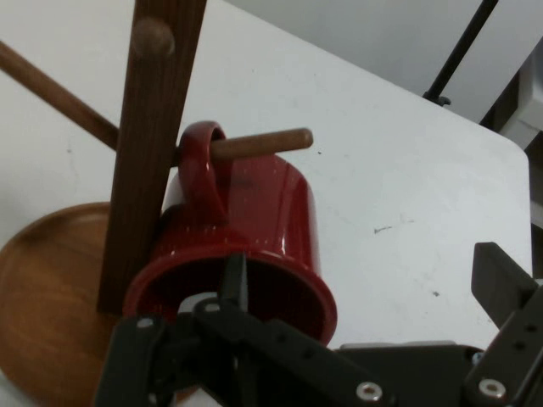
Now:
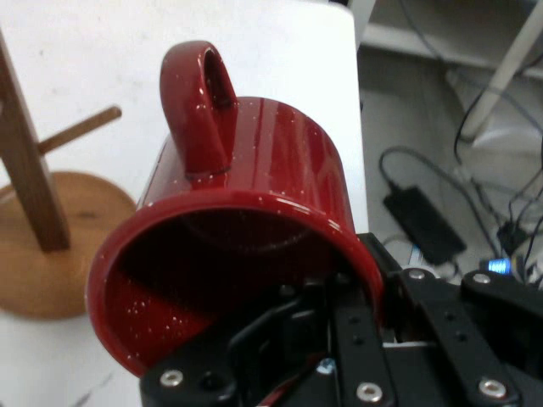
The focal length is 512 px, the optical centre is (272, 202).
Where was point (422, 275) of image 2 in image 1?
on the gripper
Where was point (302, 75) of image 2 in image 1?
[463, 203]
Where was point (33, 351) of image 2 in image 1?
out of view
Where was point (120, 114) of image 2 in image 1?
[307, 143]
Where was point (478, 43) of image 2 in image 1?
out of view
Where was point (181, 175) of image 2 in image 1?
moved
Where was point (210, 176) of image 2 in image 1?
moved
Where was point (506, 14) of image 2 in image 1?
out of view
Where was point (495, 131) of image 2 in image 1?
out of view
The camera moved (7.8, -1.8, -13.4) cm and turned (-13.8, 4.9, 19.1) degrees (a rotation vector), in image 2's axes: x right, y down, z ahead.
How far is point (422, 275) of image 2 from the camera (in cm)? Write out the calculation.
In image 1: it moves with the camera, so can't triangulate
Depth ≈ 15.1 cm
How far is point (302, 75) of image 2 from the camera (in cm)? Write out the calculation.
In image 1: (463, 203)
Lens distortion: small
Without the rotation = (463, 203) rotated by (13.8, -4.9, -19.1) degrees = (391, 24)
Disparity in x = 391 - 302 = 89 px
Pixels from centre = 391 - 272 = 119 px
Depth = (focal length · move right - pixels from centre · move ahead) / disparity = (512 · 7.8 - 119 · (-13.4)) / 89 = (3993.6 - (-1594.6)) / 89 = 5588.2 / 89 = 62.8 cm
